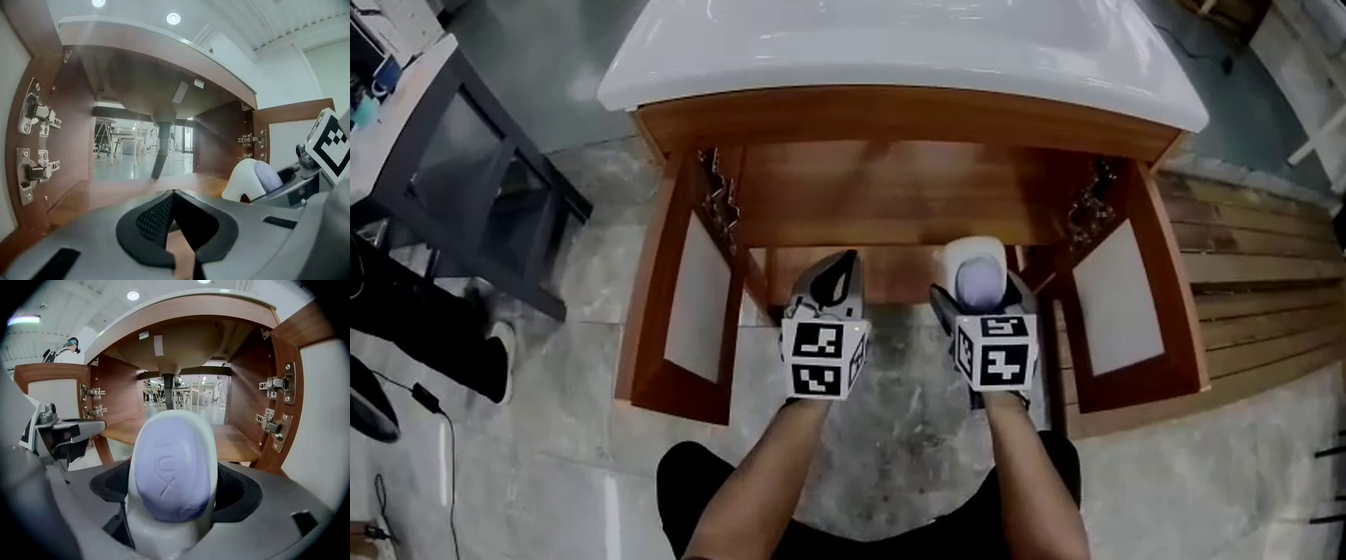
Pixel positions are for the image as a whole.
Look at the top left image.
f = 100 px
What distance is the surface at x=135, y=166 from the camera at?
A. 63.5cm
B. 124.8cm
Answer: B.
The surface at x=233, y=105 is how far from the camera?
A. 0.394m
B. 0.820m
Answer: A.
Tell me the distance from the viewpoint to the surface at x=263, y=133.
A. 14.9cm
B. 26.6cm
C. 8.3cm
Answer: B.
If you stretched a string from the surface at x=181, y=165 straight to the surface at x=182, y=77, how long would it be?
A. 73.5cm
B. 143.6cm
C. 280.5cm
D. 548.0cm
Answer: B.
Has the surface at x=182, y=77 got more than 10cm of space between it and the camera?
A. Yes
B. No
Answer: A.
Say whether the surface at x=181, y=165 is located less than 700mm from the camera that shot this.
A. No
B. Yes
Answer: A.
